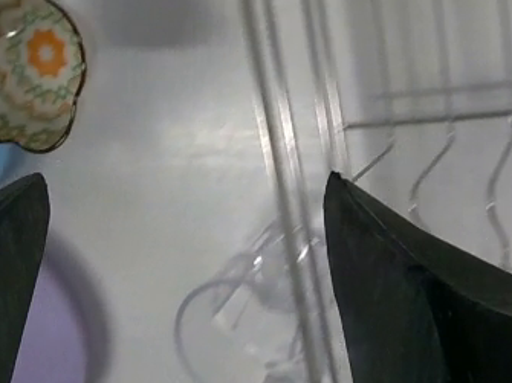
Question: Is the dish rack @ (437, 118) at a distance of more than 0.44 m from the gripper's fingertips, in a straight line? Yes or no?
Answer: No

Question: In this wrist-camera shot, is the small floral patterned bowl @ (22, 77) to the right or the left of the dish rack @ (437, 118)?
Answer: Left

